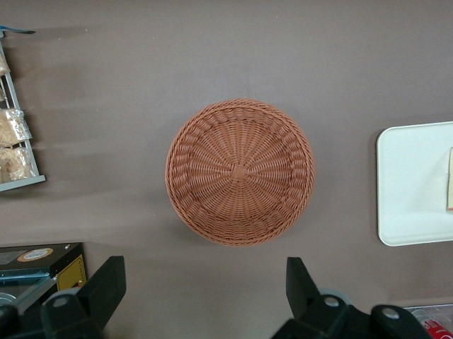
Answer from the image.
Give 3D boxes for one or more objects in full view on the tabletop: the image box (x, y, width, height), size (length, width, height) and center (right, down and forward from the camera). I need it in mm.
- brown wicker basket: [166, 99, 148, 147]; [283, 280, 58]; [26, 8, 563] mm

